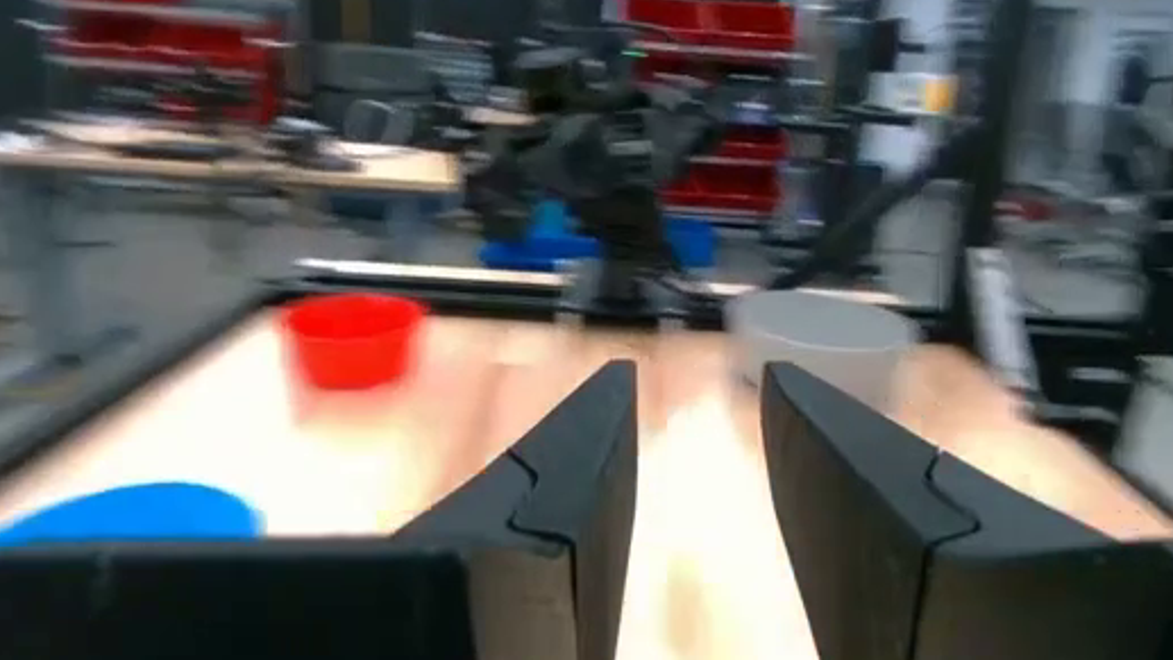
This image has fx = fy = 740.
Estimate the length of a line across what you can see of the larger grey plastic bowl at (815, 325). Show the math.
Real size ≈ 14.9 cm
Edges: (727, 328), (896, 360)
Size in pixels = √((896 - 727)² + (360 - 328)²) = 172 px
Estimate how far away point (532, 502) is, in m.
0.065
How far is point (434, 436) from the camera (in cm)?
54.5
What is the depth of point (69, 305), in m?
3.062
